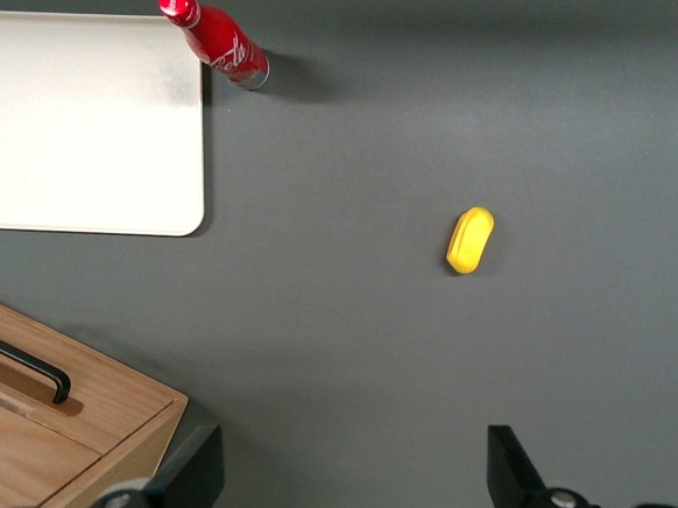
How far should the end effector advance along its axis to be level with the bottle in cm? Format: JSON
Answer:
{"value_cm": 30.4}
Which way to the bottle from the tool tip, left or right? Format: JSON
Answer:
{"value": "left"}
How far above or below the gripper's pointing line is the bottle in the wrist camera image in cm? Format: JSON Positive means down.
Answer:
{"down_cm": -24.9}
